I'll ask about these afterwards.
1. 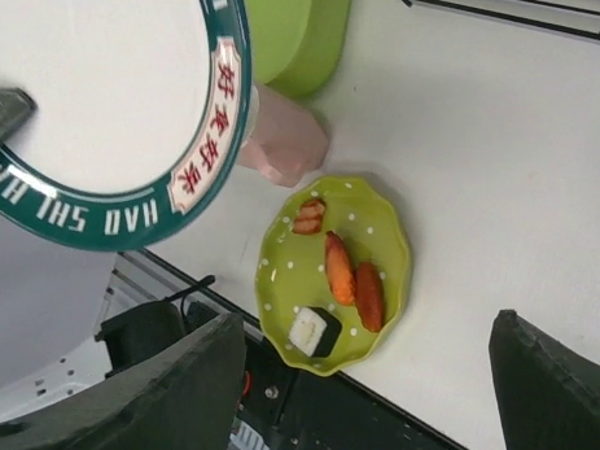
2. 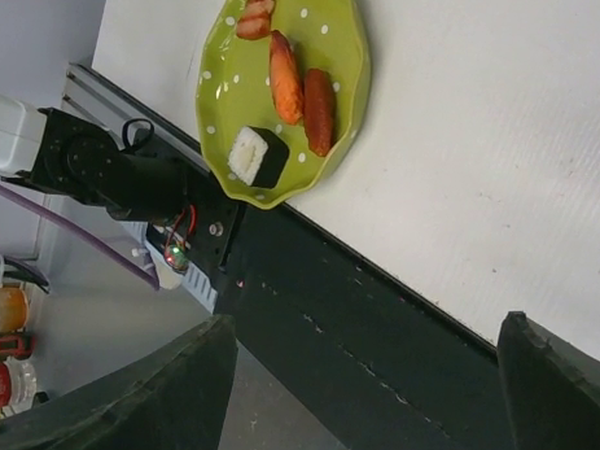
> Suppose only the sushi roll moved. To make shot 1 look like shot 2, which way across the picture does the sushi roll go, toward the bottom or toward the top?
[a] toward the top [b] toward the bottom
[a]
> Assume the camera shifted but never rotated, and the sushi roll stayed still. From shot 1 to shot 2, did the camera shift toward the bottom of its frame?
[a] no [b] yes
[b]
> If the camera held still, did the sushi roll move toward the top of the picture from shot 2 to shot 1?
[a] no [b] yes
[a]
